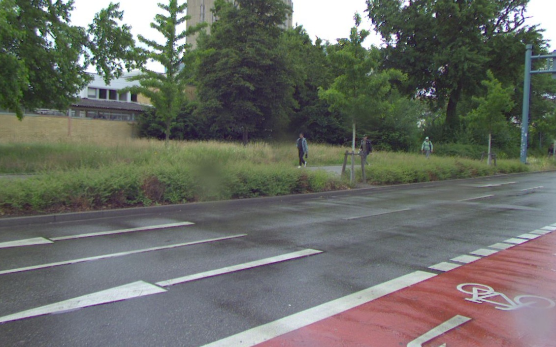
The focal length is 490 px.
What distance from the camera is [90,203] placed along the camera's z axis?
9573 millimetres

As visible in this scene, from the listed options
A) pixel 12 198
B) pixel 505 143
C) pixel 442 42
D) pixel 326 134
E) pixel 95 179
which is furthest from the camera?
pixel 505 143

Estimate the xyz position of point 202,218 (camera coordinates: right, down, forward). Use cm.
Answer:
(-153, 87, 978)

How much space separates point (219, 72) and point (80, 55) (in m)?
9.09

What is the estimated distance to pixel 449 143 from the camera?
41.6 metres

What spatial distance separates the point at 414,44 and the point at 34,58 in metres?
36.9

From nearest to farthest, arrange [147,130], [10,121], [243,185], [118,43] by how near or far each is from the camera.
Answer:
[243,185] → [118,43] → [10,121] → [147,130]

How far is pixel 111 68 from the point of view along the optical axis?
21.5 meters

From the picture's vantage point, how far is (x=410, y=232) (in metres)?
9.06

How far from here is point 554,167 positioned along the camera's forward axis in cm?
3561

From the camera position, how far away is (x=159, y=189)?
11.1m

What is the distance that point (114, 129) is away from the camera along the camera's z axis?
33424 millimetres

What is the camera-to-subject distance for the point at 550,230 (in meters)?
9.96

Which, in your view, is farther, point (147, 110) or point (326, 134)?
point (326, 134)

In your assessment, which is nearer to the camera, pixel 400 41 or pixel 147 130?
pixel 147 130

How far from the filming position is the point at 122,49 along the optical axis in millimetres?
20189

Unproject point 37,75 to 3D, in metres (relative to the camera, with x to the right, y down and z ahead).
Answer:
(-8.93, -3.50, 17.09)

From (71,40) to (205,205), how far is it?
1275cm

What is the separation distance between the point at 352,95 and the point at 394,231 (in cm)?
1005

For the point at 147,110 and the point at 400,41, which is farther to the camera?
the point at 400,41

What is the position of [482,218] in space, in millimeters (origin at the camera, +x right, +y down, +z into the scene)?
(4372, 916, 11346)

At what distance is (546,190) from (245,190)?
38.3 feet

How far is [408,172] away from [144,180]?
12.2 meters
